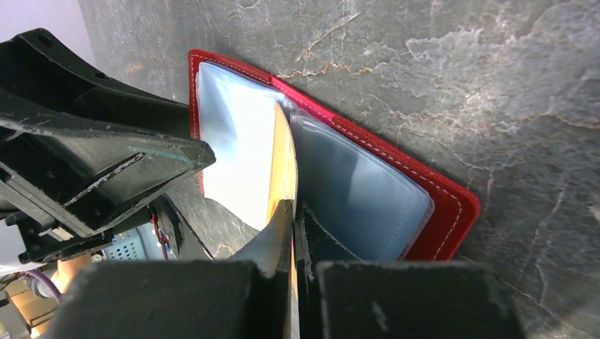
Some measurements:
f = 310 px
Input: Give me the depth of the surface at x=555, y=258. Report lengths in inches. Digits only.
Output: 3.0
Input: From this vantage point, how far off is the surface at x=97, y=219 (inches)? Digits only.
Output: 6.7
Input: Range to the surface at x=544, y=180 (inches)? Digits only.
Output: 2.9
